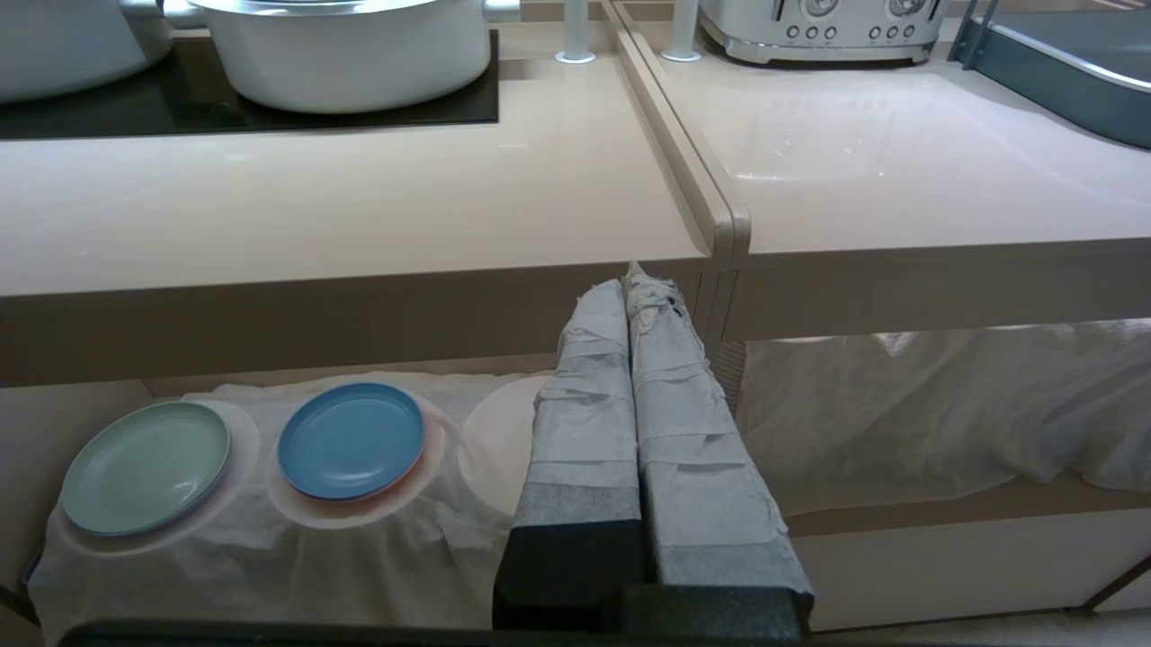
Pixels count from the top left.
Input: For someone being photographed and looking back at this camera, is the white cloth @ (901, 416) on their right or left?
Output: Left
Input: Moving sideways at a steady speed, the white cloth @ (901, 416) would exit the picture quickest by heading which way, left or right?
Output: Right
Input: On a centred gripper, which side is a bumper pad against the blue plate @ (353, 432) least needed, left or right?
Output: Right
